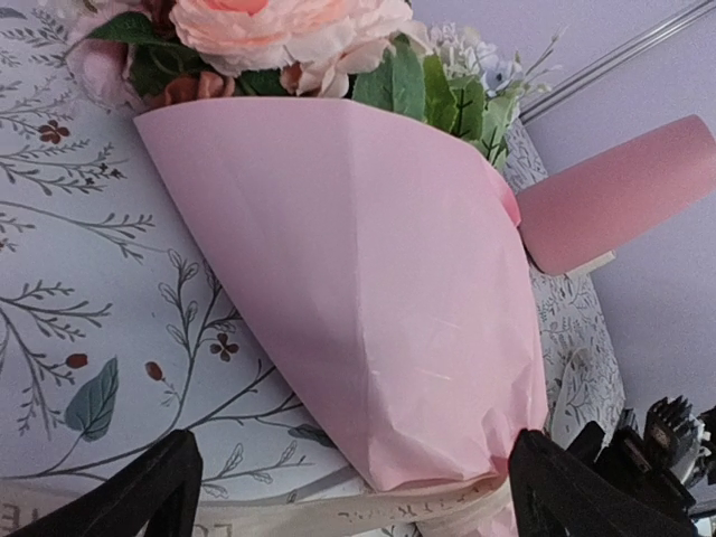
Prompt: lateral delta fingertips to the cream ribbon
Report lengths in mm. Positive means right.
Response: 44

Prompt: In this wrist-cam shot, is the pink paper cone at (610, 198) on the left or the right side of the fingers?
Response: right

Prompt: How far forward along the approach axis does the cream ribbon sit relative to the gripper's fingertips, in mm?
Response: 22

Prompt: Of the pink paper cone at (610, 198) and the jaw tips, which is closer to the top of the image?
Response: the pink paper cone at (610, 198)

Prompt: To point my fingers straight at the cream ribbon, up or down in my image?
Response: down

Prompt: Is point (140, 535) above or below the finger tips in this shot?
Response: below

